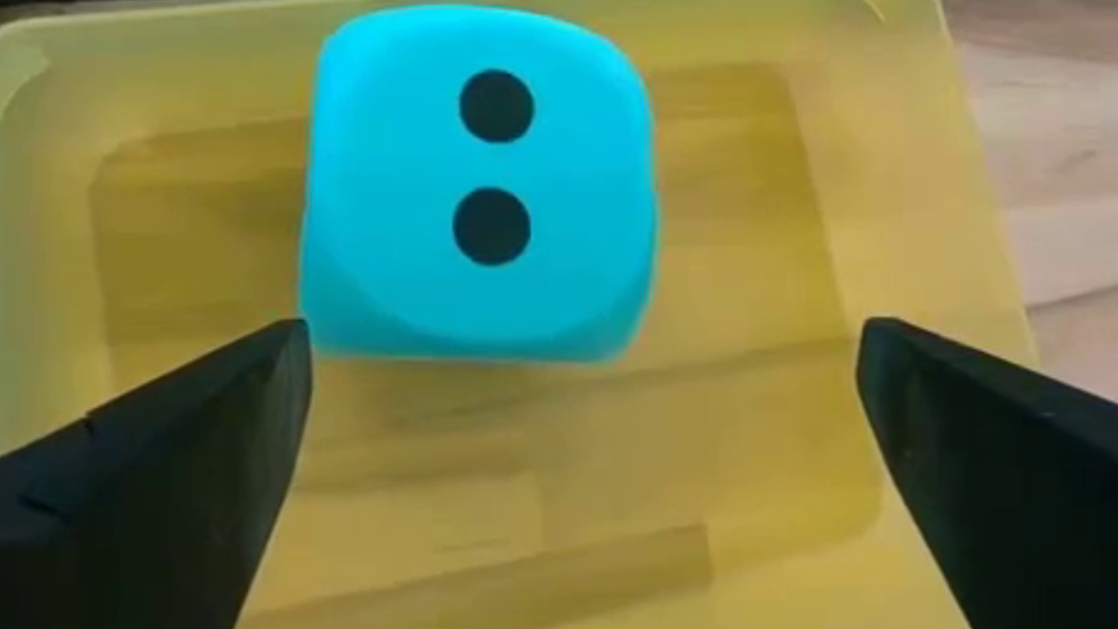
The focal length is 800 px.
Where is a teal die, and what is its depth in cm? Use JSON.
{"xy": [477, 183], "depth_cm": 17.2}
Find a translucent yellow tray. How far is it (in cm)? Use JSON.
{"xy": [880, 153], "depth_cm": 26.5}
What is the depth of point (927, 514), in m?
0.092
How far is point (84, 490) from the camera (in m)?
0.062
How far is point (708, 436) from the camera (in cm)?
25.8
